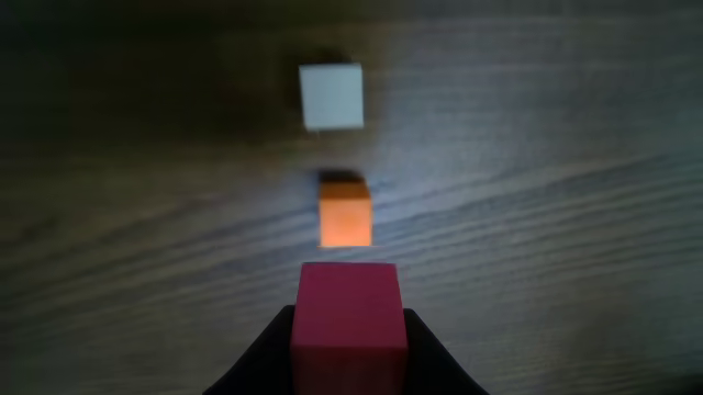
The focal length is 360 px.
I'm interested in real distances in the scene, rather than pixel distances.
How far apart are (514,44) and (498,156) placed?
0.06 metres

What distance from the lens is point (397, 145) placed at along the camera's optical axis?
188 millimetres

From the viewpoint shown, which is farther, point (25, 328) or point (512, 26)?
point (25, 328)

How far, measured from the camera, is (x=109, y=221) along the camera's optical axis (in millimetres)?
193

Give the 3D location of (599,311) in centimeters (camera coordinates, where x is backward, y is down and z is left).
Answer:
(-23.8, 7.6, -17.3)

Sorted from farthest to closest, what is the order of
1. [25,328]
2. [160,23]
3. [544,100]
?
[25,328], [544,100], [160,23]

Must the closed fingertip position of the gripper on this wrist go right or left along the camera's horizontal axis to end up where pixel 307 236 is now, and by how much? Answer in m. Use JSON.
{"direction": "left", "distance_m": 0.021}

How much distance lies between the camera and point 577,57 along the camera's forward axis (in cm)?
17.8

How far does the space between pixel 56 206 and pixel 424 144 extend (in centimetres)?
19.9

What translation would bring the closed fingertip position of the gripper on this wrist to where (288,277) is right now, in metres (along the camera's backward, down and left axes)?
(-0.117, 0.011, 0.033)

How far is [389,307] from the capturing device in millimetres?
84

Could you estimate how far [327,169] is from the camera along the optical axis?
0.19m

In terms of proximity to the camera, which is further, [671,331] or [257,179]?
[671,331]

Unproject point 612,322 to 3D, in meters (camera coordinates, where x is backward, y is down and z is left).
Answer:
(-0.242, 0.085, -0.185)

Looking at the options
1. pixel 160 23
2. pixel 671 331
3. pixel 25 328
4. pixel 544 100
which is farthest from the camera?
pixel 671 331

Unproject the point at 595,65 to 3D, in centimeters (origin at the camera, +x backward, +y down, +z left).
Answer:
(-18.0, -6.8, -12.9)

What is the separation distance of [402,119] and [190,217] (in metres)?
0.13

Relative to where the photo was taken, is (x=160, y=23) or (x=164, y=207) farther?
(x=164, y=207)

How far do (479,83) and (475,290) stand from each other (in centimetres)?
12.6

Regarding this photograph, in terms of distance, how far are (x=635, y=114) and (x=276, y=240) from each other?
209 millimetres

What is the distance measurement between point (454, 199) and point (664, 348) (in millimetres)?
207

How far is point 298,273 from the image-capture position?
0.21m

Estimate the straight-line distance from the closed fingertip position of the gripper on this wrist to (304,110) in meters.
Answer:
0.10

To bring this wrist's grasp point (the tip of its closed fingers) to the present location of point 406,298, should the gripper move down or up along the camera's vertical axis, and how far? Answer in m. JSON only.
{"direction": "down", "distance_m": 0.028}

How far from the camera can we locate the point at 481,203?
20.3 cm

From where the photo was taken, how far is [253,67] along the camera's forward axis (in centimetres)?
17.0

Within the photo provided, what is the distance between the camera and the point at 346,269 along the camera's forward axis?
9.2cm
